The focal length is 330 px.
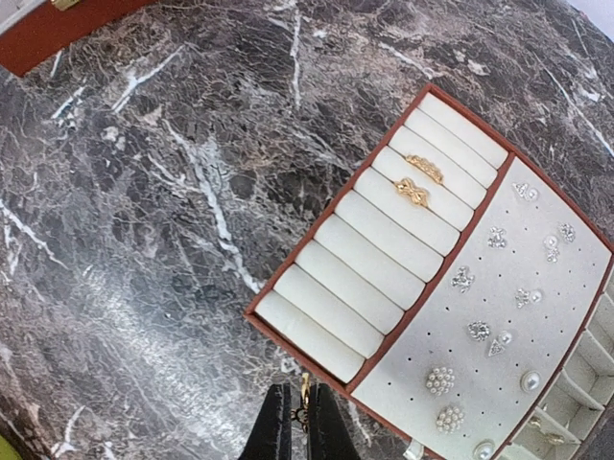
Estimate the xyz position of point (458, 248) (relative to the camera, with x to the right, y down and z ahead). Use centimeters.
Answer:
(7.6, 0.8, 14.3)

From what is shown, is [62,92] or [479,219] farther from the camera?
[62,92]

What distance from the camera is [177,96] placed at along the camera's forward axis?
198 millimetres

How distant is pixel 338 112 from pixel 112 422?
0.24m

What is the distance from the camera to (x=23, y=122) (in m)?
0.22

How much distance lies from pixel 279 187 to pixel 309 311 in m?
0.07

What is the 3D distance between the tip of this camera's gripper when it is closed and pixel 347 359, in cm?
5.2

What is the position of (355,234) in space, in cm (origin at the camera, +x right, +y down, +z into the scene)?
(2.6, 0.2, 15.0)

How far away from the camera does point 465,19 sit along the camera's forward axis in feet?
0.61

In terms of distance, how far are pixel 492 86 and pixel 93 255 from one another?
285 millimetres

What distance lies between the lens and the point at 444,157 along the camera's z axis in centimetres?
15.2

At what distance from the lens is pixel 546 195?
141 mm

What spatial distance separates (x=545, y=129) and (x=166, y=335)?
0.27 m

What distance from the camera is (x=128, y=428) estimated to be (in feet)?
0.54

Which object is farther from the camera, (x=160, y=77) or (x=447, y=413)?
(x=160, y=77)

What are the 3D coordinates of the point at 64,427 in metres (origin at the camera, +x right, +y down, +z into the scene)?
(-0.171, 0.145, 0.169)

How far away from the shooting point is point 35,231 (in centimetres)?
19.6

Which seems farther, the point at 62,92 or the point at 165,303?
the point at 62,92

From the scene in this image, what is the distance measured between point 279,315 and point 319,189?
7.1cm

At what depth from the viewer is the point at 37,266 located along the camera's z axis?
19.1cm

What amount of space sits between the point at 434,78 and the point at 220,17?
16.0 centimetres

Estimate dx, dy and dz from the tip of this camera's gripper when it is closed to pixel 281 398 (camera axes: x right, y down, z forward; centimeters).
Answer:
(-0.5, -0.6, -1.1)

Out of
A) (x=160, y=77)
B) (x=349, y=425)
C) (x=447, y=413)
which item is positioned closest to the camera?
(x=447, y=413)

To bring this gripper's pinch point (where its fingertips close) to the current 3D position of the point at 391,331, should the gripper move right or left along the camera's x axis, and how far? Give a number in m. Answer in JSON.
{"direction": "right", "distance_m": 0.042}

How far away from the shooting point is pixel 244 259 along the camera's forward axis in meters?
0.18

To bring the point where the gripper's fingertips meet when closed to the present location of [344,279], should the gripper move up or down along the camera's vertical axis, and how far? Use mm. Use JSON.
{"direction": "up", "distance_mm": 30}

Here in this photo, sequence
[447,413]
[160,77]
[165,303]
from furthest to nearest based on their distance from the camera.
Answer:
[160,77] → [165,303] → [447,413]
